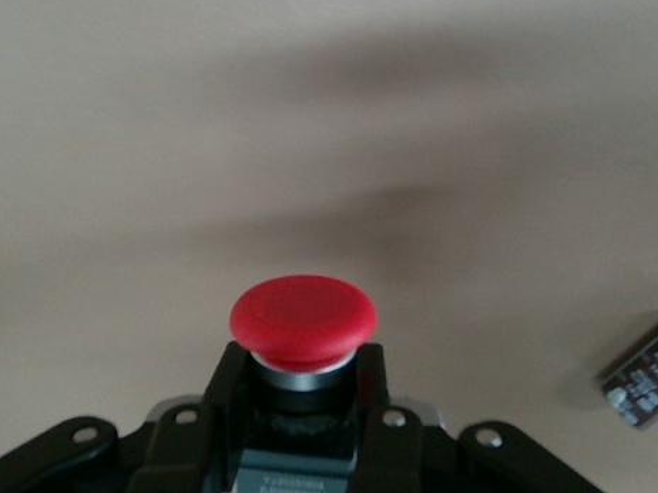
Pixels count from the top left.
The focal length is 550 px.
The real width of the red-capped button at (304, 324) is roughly 38 millimeters.
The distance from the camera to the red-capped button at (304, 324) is 140 millimeters.
